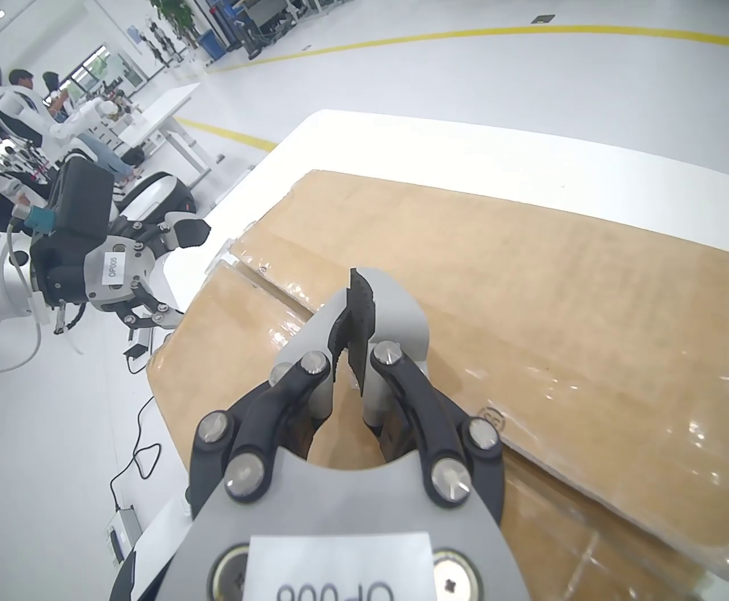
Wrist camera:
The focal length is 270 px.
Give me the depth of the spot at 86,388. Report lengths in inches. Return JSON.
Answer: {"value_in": 62.3}
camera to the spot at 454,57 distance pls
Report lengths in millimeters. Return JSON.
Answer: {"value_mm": 1685}
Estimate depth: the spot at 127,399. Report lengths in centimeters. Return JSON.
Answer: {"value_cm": 139.0}
